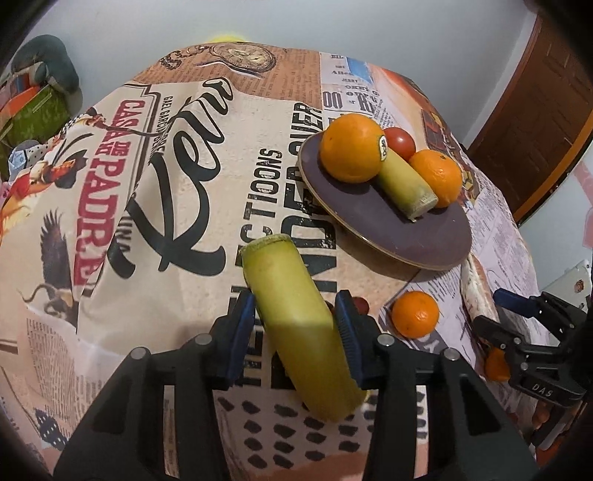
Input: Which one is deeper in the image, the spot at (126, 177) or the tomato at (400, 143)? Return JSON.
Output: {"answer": "tomato at (400, 143)"}
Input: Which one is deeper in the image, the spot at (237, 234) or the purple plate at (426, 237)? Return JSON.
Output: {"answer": "purple plate at (426, 237)"}
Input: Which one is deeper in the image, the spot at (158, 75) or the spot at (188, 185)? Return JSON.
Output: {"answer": "spot at (158, 75)"}
